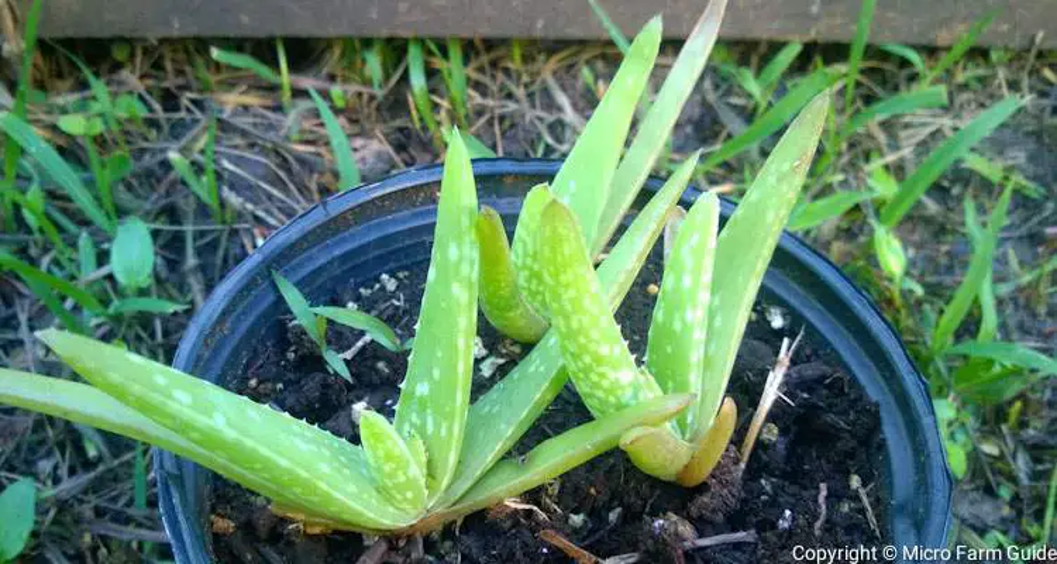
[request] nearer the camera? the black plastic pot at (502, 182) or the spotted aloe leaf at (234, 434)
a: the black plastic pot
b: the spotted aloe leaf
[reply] b
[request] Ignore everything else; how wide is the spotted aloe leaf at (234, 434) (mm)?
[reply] 17 millimetres.
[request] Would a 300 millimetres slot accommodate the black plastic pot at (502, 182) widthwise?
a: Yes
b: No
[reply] a
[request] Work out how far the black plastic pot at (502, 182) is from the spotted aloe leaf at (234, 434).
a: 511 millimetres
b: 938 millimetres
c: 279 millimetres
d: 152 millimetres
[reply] d
